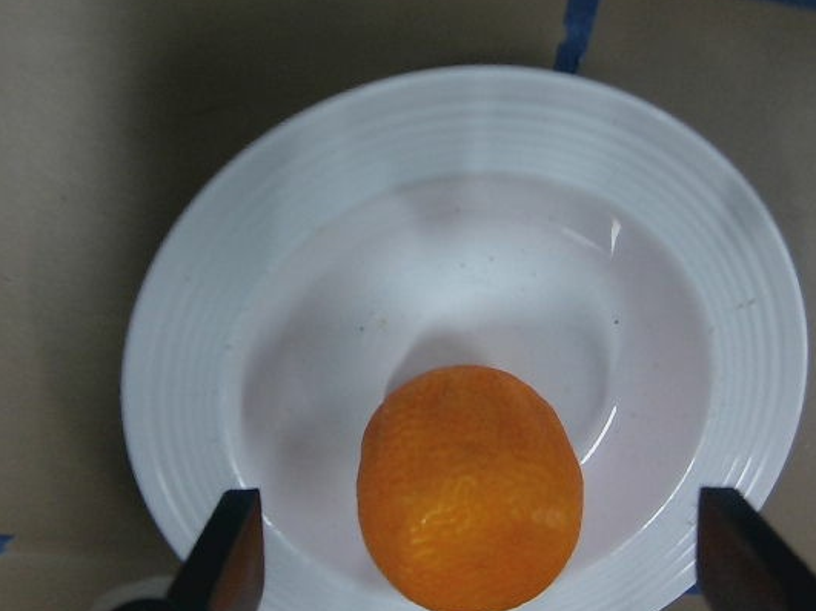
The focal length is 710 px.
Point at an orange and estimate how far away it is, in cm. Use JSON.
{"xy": [469, 487], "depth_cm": 19.8}
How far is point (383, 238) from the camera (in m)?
0.229
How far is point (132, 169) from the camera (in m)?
0.231
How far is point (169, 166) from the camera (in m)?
0.232
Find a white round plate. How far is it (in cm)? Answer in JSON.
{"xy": [521, 221], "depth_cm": 23.3}
